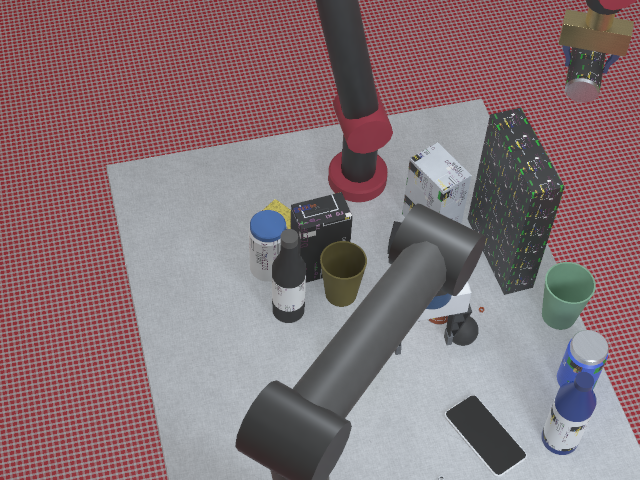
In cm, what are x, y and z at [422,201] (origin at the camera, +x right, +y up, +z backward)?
(19.3, 7.3, -223.3)

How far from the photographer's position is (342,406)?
1532 millimetres

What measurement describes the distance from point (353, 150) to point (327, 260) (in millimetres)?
217

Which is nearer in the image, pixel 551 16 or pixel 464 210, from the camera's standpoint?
pixel 464 210

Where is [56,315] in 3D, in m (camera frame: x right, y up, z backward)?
(-0.728, -0.209, -3.269)

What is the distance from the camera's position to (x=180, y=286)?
221.7 cm

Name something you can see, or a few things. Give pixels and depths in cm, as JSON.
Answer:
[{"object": "box", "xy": [437, 183], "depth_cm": 215.7}, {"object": "phone", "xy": [485, 436], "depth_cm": 204.4}]

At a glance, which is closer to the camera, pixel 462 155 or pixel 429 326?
pixel 429 326

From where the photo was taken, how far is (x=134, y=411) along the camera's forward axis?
3103 mm

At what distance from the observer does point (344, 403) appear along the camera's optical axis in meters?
1.536

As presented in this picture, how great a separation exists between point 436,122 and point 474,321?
0.522m

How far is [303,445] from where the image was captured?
1.459 m

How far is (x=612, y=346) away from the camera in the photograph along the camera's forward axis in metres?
3.261

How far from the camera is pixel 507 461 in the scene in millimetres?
2018

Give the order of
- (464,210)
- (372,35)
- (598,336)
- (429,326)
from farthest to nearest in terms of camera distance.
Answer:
(372,35)
(464,210)
(429,326)
(598,336)

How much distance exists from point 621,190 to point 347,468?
1.877 meters

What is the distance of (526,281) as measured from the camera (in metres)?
2.210

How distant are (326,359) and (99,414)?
1.663 metres
